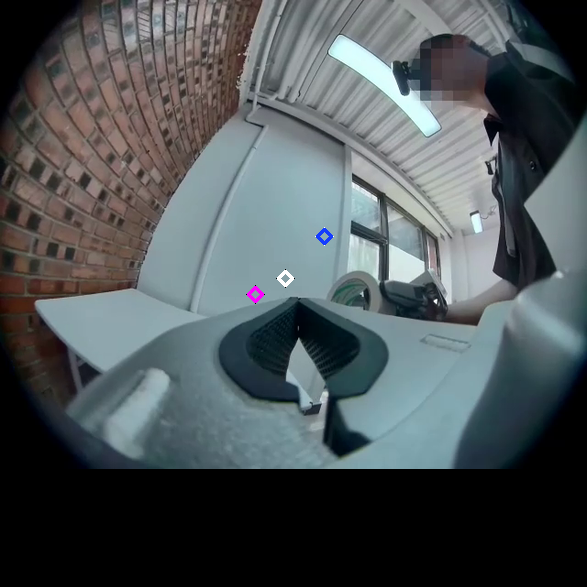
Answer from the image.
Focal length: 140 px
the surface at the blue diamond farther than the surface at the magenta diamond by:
301 mm
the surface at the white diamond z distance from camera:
881 mm
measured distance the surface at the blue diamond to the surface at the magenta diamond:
655 mm
